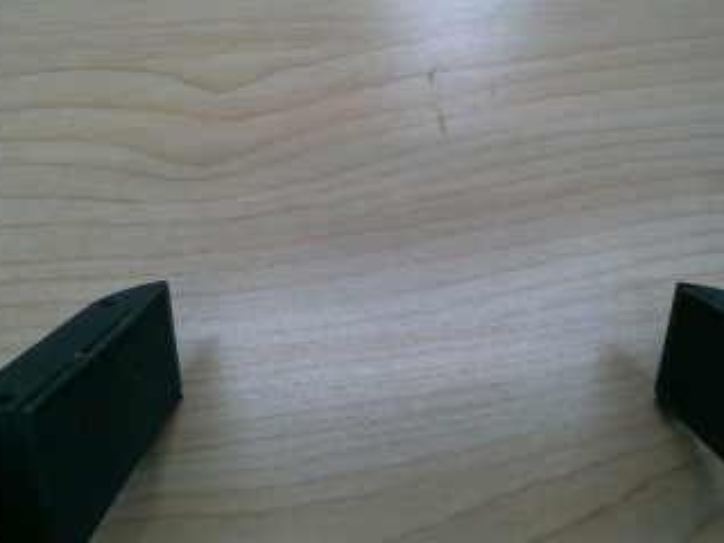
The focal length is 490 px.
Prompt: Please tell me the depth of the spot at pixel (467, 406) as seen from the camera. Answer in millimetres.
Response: around 95 mm

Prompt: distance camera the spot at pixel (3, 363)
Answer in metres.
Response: around 0.101 m

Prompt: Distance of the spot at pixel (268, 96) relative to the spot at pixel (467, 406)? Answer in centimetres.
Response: around 9.3 cm

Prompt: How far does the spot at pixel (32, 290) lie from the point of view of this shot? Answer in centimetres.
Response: around 10.7 cm

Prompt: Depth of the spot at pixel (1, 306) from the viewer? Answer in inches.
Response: around 4.2 in

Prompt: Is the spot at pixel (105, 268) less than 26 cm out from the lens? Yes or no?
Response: yes

